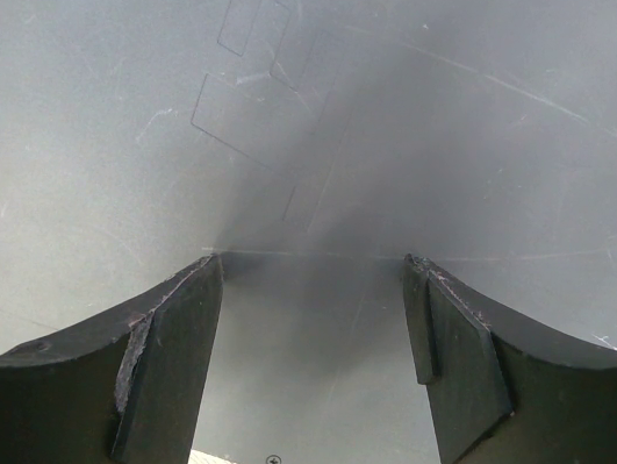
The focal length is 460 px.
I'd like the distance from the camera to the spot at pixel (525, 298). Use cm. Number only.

15.5

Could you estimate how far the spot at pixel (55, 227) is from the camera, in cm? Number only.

15.3

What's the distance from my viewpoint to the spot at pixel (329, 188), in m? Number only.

0.149

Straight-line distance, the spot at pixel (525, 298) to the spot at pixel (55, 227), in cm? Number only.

16.1

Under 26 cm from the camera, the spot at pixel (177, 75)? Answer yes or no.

yes

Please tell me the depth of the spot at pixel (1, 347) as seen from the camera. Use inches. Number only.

6.4

